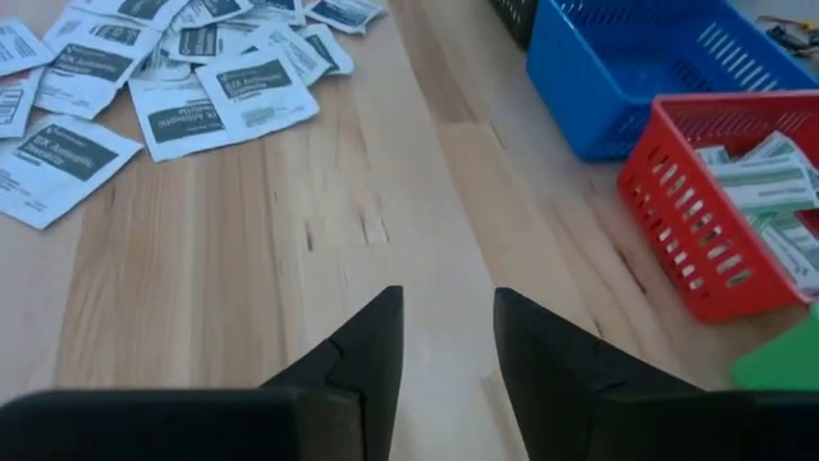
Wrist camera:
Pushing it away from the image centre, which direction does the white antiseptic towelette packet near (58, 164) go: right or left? left
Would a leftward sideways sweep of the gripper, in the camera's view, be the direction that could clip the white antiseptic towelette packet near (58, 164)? yes
